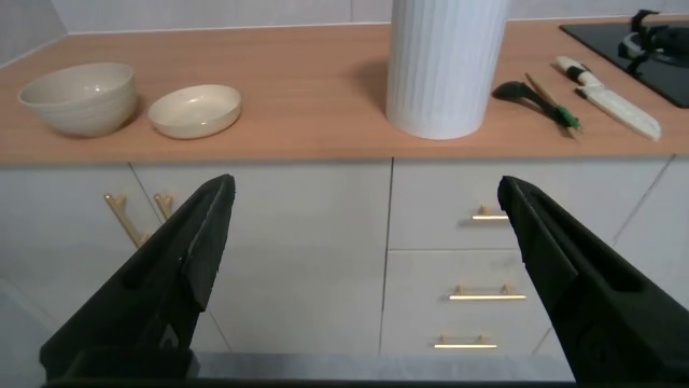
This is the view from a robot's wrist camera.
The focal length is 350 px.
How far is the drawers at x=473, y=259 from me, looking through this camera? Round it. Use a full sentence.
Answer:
Seen from the camera, the drawers at x=473, y=259 lie at a depth of 64cm.
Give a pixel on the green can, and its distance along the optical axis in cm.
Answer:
I'd need a view that shows the green can, and this one doesn't.
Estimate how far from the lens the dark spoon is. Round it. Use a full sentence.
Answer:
The z-distance from the camera to the dark spoon is 55cm.
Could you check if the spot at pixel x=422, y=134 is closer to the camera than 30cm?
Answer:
No.
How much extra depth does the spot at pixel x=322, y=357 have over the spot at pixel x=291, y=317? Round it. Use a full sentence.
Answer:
Subtracting the depth of the spot at pixel x=291, y=317 from that of the spot at pixel x=322, y=357 gives 20cm.
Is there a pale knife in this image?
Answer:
Yes.
